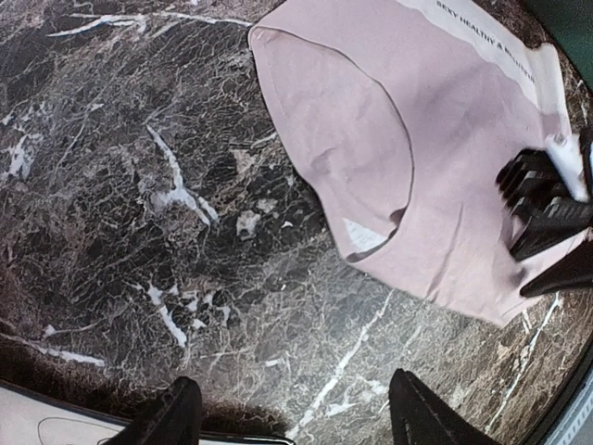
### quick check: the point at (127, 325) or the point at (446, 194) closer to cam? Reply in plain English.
The point at (127, 325), I think.

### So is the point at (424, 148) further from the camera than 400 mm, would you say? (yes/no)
no

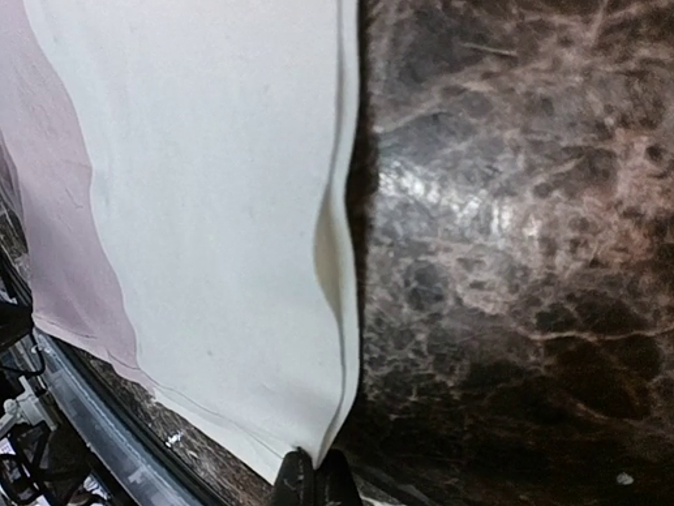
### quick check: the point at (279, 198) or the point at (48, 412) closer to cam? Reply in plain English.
The point at (279, 198), I think.

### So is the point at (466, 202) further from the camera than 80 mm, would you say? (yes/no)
no

